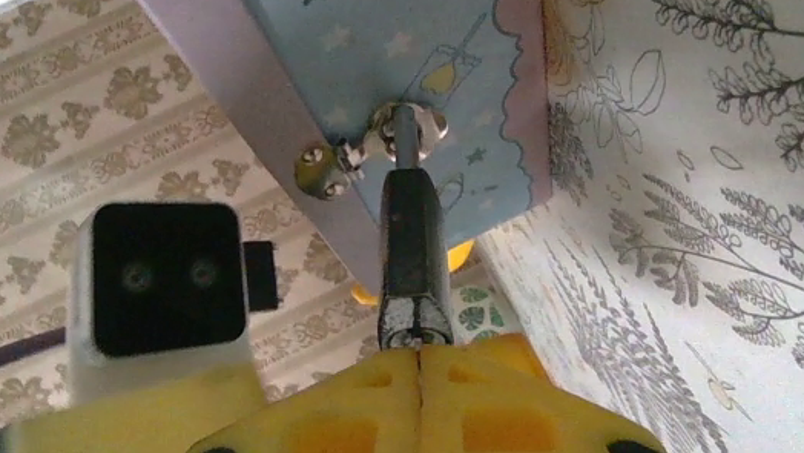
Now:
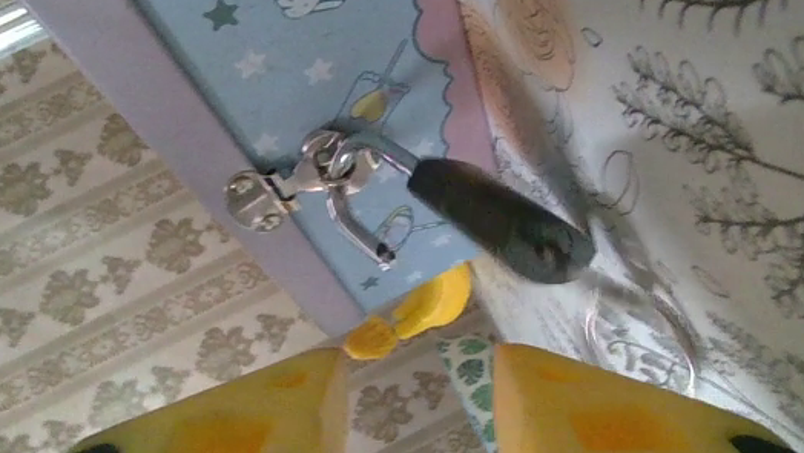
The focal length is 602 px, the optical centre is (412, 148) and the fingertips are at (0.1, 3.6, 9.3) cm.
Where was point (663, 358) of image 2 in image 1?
[675, 251]
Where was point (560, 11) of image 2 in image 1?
out of view
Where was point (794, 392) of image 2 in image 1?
[793, 243]
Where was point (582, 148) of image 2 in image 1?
[612, 56]
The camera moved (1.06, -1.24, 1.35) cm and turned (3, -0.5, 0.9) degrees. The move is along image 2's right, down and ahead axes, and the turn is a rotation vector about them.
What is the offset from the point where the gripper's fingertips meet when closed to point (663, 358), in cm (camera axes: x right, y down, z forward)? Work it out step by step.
Match in image 1: (675, 251)
Lens distortion: small
Corrected for the turn = (675, 251) rotated by (-3, 0.5, -0.9) degrees = (686, 280)
Shift in y = 280 - 358 = -78 px
Pixels from centre = 280 - 148 = 132 px
Depth = (focal length · move down - pixels from centre · move ahead) / shift = (602 · (-1.24) - 132 · 1.35) / (-78) = (-746.48 - 178.2) / (-78) = -924.68 / (-78) = 11.9 cm
Right of the camera = (x - centre x) · depth / focal length = (663 - 412) · 11.9 / 602 = 5.0 cm
Down from the camera = (y - centre y) · depth / focal length = (358 - 148) · 11.9 / 602 = 4.2 cm
Offset = (right, down, depth) - fingertips = (5.0, 4.2, 11.9) - (0.1, 3.6, 9.3) = (4.9, 0.6, 2.6) cm
Between the fingers? no
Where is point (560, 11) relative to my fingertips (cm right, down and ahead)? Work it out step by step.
Match in image 1: out of view, so can't triangulate
Estimated depth ≈ 8.6 cm
Right of the camera = (x - centre x) · depth / focal length = (560 - 412) · 8.6 / 602 = 2.1 cm
Down from the camera = (y - centre y) · depth / focal length = (11 - 148) · 8.6 / 602 = -2.0 cm
Offset = (right, down, depth) - fingertips = (2.1, -2.0, 8.6) - (0.1, 3.6, 9.3) = (2.0, -5.6, -0.7) cm
Between the fingers? no
